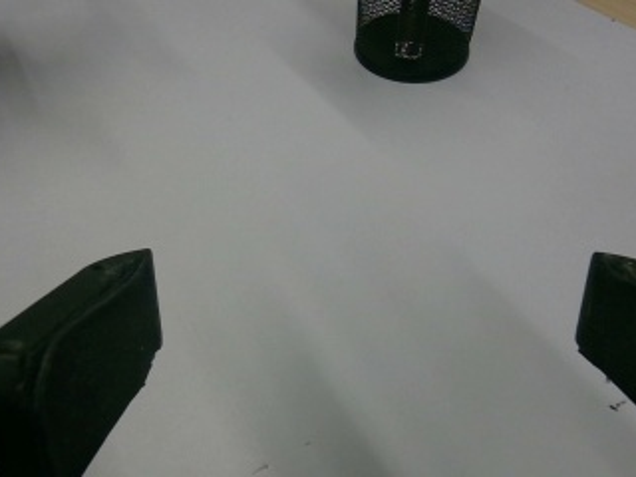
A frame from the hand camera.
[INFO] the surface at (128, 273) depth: 3 in
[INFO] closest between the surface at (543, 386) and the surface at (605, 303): The surface at (605, 303)
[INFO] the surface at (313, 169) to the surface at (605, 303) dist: 7 in
